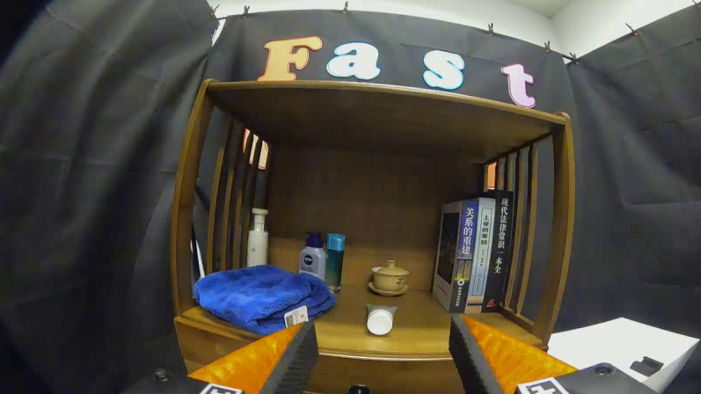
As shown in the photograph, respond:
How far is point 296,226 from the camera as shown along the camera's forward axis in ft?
2.526

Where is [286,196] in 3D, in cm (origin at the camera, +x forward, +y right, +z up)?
(77.3, -17.8, 0.2)

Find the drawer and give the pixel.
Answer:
(412, 383)

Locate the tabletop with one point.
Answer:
[421, 320]

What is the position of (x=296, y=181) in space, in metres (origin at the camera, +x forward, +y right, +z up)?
(0.773, -0.149, 0.048)

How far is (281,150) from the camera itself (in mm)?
779

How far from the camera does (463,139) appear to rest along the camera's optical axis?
0.579 m

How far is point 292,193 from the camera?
77.3cm

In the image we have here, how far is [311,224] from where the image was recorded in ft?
2.519

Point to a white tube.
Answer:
(380, 317)

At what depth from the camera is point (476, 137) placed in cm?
55.2

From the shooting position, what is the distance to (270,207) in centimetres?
77.4

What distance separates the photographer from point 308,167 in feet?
2.538
